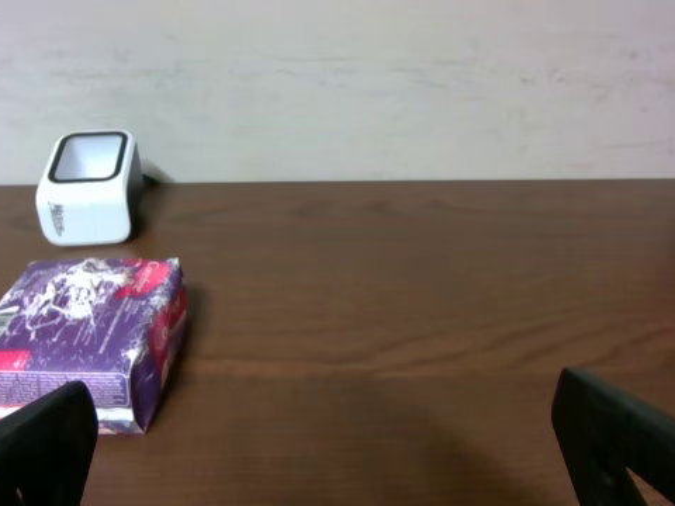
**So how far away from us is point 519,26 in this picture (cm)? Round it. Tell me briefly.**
The depth of point 519,26 is 54 centimeters.

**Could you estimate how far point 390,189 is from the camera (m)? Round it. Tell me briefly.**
The camera sees point 390,189 at a depth of 0.60 meters.

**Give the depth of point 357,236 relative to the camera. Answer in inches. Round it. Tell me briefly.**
In this image, the depth of point 357,236 is roughly 19 inches.

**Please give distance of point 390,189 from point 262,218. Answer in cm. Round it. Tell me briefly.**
Between point 390,189 and point 262,218, the distance is 18 centimeters.

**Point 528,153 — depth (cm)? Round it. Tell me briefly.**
Seen from the camera, point 528,153 lies at a depth of 62 centimeters.

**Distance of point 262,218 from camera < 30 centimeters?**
No

